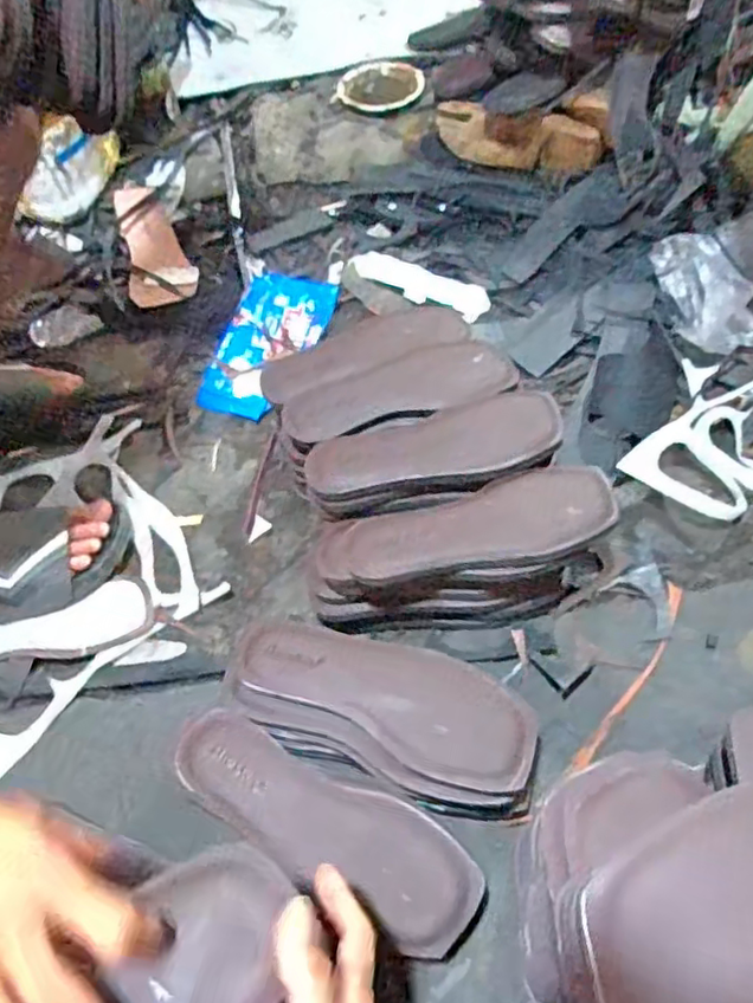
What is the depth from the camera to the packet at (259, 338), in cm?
92.4
